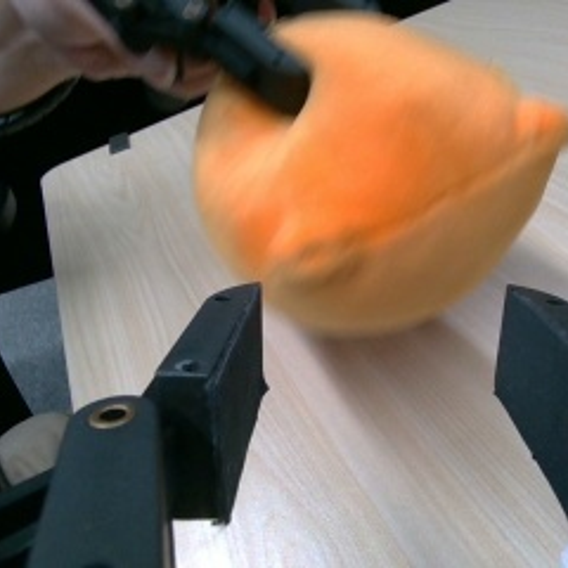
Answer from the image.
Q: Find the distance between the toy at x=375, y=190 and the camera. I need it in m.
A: Somewhere near 0.153 m.
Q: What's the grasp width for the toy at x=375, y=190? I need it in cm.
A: I'd estimate 11.9 cm.
